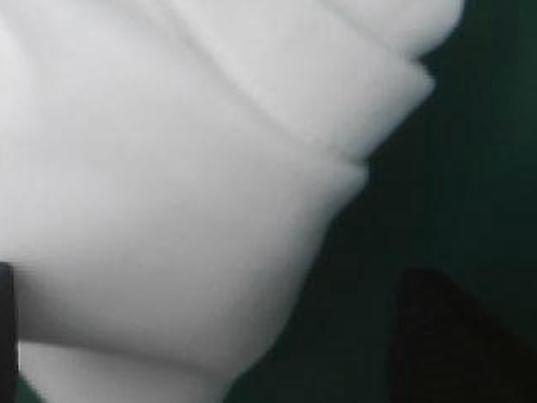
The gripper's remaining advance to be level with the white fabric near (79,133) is 1.5 cm.
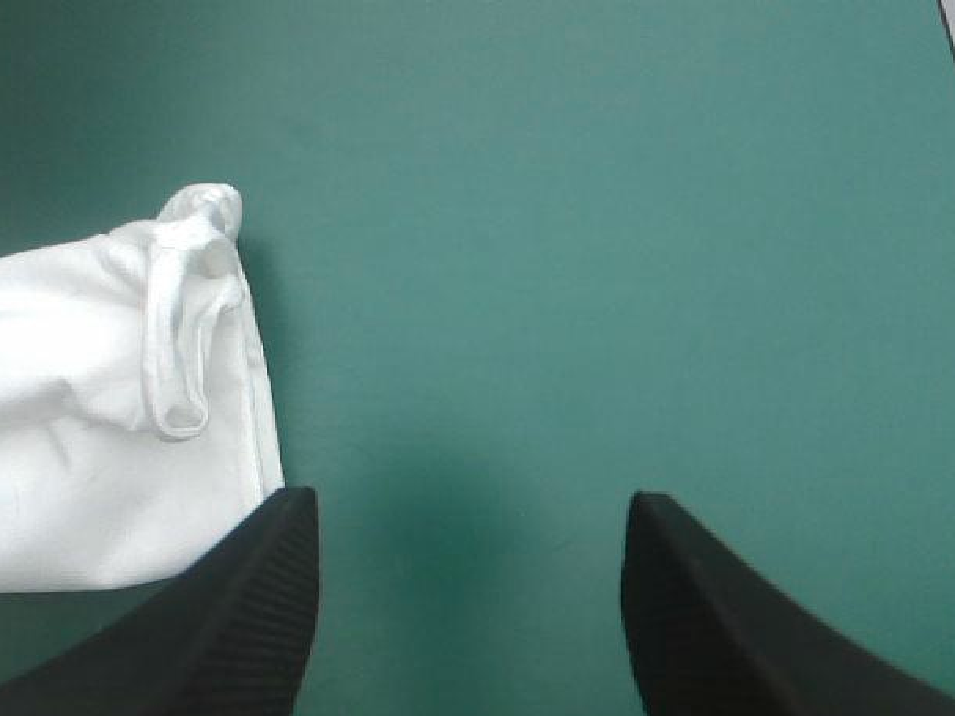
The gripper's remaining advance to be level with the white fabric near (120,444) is 14.1 cm.
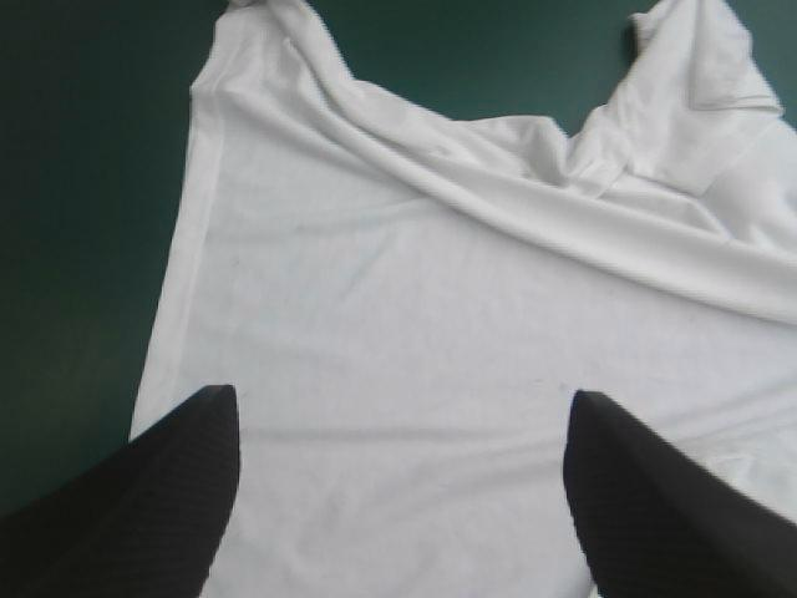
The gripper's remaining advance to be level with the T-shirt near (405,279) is 28.1 cm.
